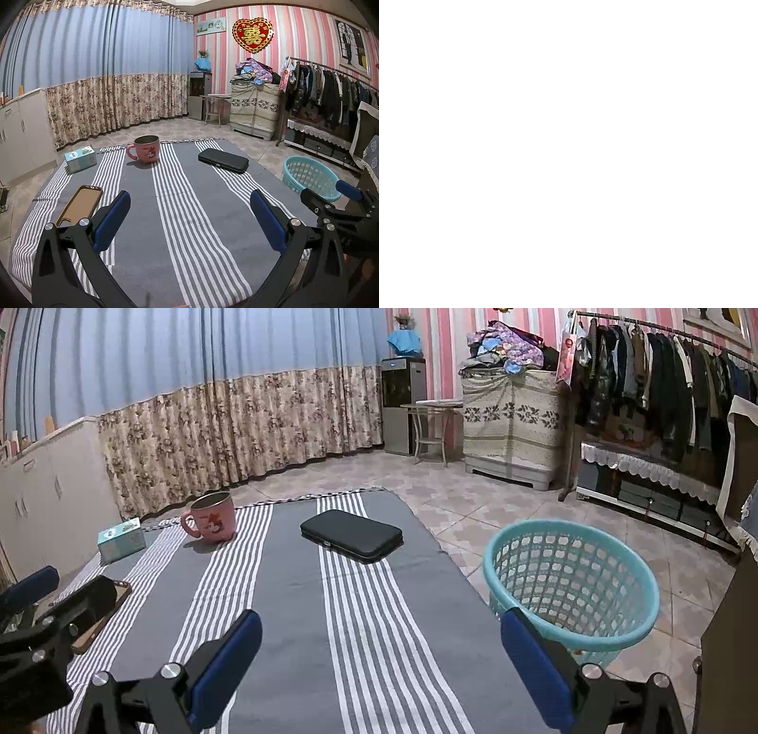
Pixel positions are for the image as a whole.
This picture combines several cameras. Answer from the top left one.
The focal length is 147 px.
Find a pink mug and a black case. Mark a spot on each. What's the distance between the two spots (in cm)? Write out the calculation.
Pink mug: pixel (146, 149), depth ~ 40.8 cm
Black case: pixel (224, 160), depth ~ 43.3 cm
Gap in the image plane ~ 23.2 cm
Depth gap = 43.3 - 40.8 = 2.5 cm
Total distance = sqrt(gap in the image plane**2 + depth gap**2) = sqrt(23.2**2 + 2.5**2) = 23.3 cm
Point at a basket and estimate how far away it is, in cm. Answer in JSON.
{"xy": [310, 175], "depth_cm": 43.2}
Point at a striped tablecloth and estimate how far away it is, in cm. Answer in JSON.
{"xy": [180, 190], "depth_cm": 33.2}
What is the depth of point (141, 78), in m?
2.283
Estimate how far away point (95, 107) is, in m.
1.857
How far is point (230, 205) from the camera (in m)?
0.286
